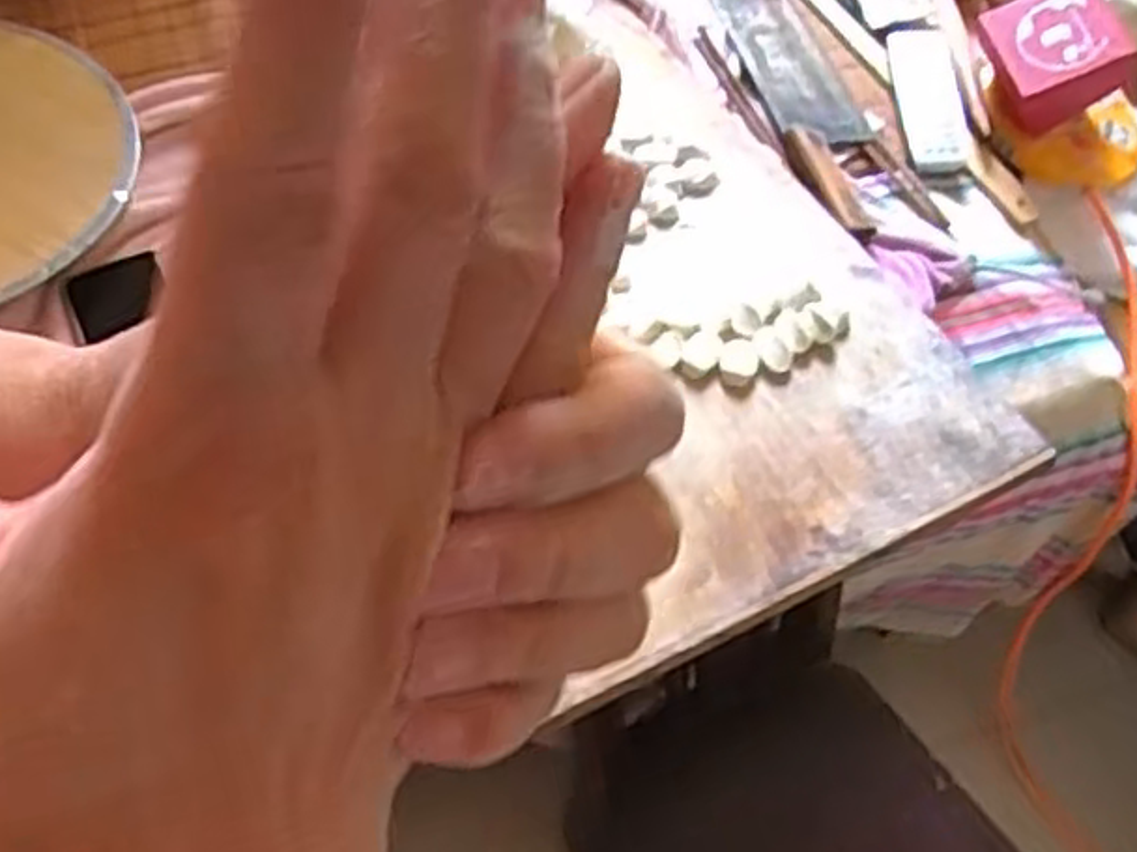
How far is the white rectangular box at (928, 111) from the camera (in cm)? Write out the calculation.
Opposite edges: (909, 29), (947, 176)
True size ≈ 13.6 cm
Size in the image = √((947 - 909)² + (176 - 29)²) = 152 px
Focal length ≈ 1190 px
Depth = focal length × true size / size in the image = 1190 × 13.6 / 152 = 106.5 cm
